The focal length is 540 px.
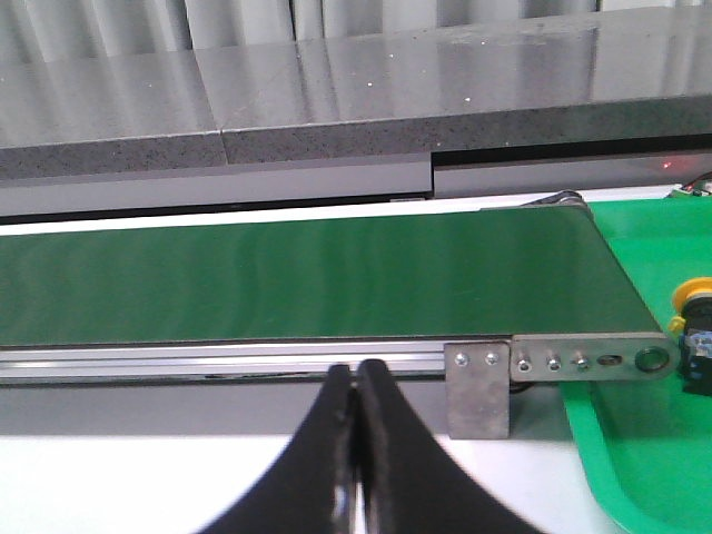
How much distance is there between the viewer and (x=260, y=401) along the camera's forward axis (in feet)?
1.174

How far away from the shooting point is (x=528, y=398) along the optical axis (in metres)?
0.332

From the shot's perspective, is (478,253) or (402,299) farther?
(478,253)

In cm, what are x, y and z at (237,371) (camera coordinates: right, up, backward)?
(-7.0, -6.6, -31.1)

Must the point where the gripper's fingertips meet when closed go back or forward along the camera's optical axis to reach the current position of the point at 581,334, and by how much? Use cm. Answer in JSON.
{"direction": "forward", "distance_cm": 15.8}

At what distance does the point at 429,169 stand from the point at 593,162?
162 mm

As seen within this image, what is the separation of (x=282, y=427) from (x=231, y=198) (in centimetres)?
33.4

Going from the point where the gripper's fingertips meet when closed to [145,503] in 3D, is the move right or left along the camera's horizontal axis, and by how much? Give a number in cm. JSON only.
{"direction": "left", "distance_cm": 11.8}

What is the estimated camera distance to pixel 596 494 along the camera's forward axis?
0.245 m

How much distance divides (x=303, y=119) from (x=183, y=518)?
394 mm

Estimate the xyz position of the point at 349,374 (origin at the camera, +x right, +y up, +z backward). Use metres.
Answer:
(-0.002, -0.023, -0.106)

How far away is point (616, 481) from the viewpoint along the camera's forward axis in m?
0.249

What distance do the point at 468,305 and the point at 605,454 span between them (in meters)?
0.098

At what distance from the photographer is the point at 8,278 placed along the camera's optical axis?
0.394 m

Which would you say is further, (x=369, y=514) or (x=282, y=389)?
(x=282, y=389)

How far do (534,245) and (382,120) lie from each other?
0.240m

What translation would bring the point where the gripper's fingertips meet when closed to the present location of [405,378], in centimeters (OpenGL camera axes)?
(2.6, -4.0, -20.0)

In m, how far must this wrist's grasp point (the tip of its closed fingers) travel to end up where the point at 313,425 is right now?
0.032

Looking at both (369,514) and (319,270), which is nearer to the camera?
(369,514)

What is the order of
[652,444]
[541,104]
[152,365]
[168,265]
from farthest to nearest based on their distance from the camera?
[541,104] → [168,265] → [152,365] → [652,444]

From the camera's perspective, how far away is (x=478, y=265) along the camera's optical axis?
0.343 m

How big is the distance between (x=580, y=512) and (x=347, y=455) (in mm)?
236

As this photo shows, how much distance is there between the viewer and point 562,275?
32.3cm

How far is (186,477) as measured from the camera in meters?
0.312

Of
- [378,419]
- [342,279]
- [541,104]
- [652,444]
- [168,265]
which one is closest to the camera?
[378,419]

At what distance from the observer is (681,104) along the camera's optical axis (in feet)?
1.655

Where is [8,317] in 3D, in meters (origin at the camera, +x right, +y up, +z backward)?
(-0.224, -0.040, -0.350)
